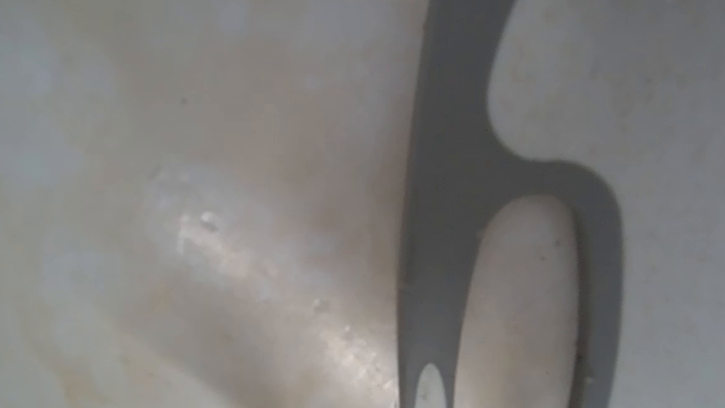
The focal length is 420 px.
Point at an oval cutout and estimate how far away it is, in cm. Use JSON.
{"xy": [521, 307], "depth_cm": 8.6}
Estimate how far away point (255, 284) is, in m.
0.08
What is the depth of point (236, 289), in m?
0.08
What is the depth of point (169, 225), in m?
0.08
